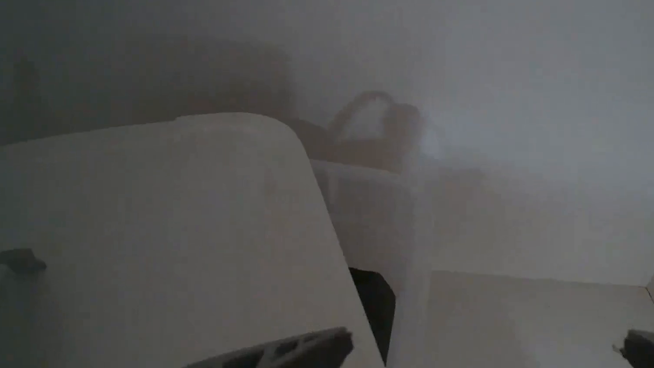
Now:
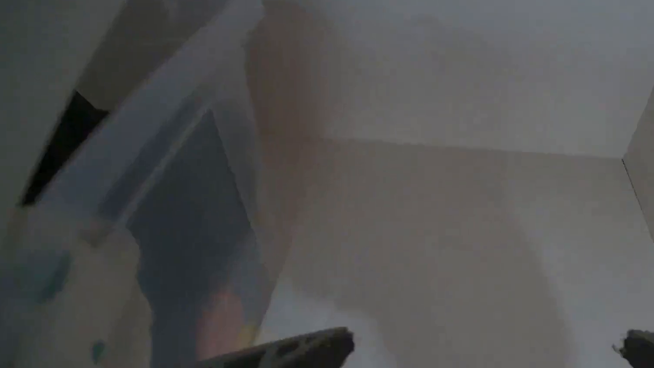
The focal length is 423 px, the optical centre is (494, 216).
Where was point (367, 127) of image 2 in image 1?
[431, 257]
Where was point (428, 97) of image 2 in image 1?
[491, 235]
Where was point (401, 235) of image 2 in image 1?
[476, 365]
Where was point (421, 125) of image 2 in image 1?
[480, 256]
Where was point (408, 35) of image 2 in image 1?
[486, 188]
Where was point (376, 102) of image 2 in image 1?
[445, 237]
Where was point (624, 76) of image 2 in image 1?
out of view
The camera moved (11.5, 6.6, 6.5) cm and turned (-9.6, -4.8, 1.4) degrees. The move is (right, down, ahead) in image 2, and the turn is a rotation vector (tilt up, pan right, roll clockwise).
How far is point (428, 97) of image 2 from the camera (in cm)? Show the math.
Same point in image 1: (491, 235)
Lens distortion: small
Without the rotation = (491, 235) rotated by (9.6, 4.8, -1.4) degrees = (526, 163)
Shift in x = 526 - 428 = 98 px
Pixels from centre = 526 - 494 = 32 px
Depth = (focal length * move right - pixels from centre * move ahead) / shift = (423 * 11.5 - 32 * 6.5) / 98 = (4864.5 - 208) / 98 = 4656.5 / 98 = 47.5 cm
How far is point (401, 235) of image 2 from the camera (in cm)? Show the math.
Same point in image 1: (476, 365)
Lens distortion: small
Without the rotation = (476, 365) rotated by (9.6, 4.8, -1.4) degrees = (514, 289)
Shift in x = 514 - 401 = 113 px
Pixels from centre = 514 - 494 = 20 px
Depth = (focal length * move right - pixels from centre * move ahead) / shift = (423 * 11.5 - 20 * 6.5) / 113 = (4864.5 - 130) / 113 = 4734.5 / 113 = 41.9 cm
